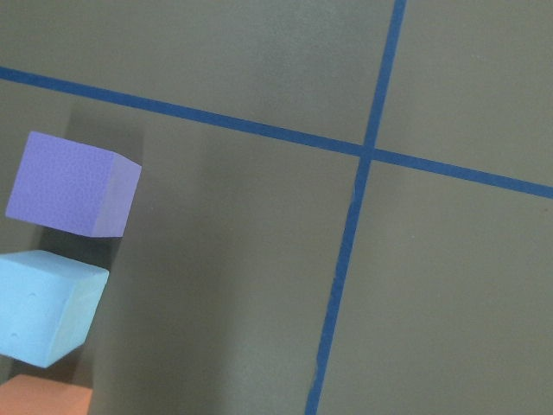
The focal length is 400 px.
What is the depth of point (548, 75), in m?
0.35
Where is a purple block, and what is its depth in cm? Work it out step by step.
Position in the image: (73, 184)
Edge pixels: (63, 230), (85, 144)
Size in pixels = sqrt((85 - 63)^2 + (230 - 144)^2) = 89 px
Physical size ≈ 6.0 cm
Distance from the camera = focal length * physical size / size in pixels = 400 * 6.0 / 89 = 27.0 cm
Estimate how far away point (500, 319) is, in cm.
34.0
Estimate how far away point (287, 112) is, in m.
0.34
